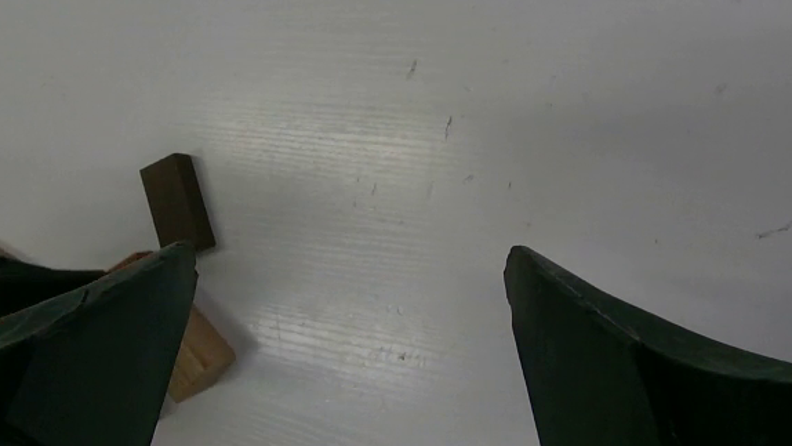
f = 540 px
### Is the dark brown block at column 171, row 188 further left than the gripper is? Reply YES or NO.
YES.

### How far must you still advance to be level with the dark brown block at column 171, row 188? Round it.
The fingertips would come level with the dark brown block at column 171, row 188 after a forward move of 0.12 metres.

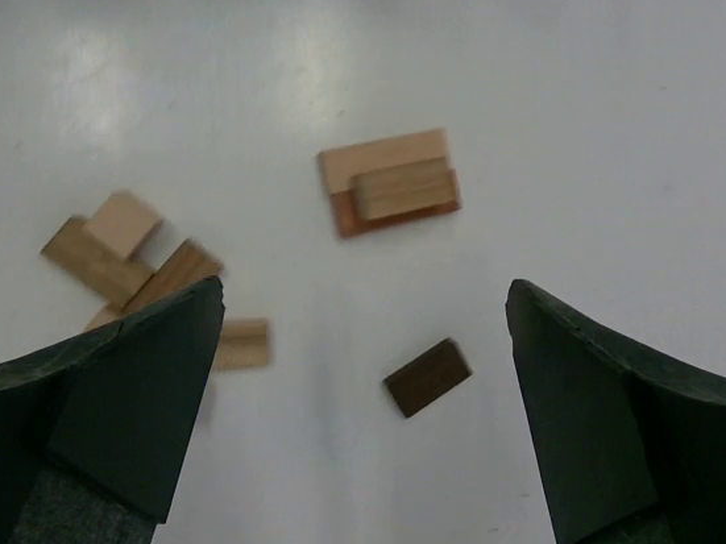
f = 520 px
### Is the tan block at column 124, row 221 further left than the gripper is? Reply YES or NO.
YES.

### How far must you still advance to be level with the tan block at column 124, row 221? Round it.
The fingertips would come level with the tan block at column 124, row 221 after a forward move of 0.12 metres.

